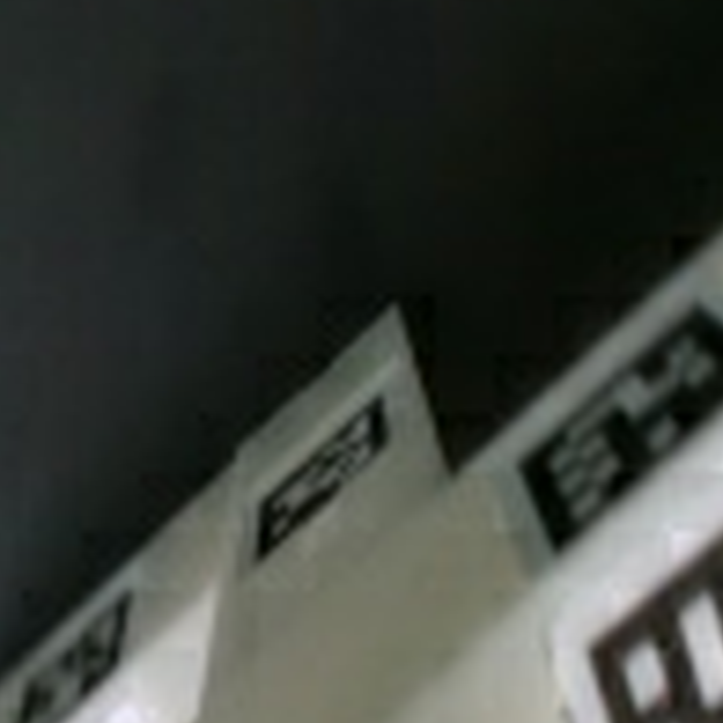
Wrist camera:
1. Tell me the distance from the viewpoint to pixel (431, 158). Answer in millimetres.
193 mm
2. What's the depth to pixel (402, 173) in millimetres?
193 mm
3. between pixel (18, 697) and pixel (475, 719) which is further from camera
Pixel (18, 697)
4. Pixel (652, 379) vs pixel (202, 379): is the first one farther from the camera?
No
